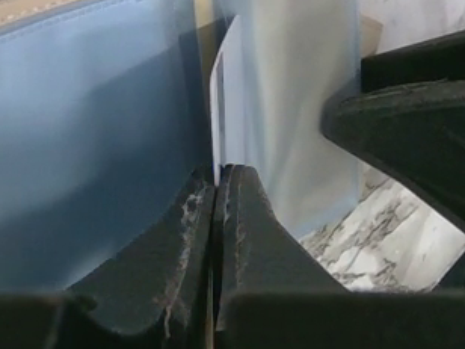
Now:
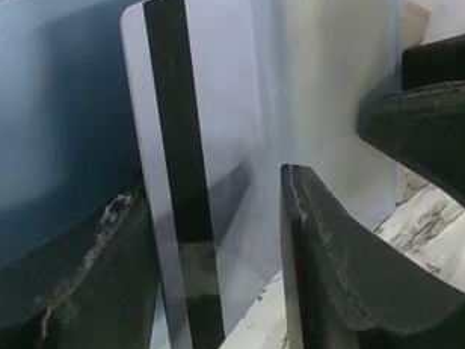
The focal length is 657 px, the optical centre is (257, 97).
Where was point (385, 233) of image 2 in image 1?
[346, 230]
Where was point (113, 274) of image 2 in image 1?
on the gripper
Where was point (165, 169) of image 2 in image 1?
moved
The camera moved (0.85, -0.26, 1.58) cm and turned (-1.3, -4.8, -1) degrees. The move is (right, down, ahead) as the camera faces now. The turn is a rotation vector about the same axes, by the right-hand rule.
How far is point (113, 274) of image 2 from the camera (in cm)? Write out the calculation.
Same point in image 1: it moves with the camera, so can't triangulate
Depth by eye ~ 8.9 cm
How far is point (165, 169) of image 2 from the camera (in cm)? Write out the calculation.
Same point in image 1: it moved, so can't triangulate
Depth by eye ~ 12.9 cm
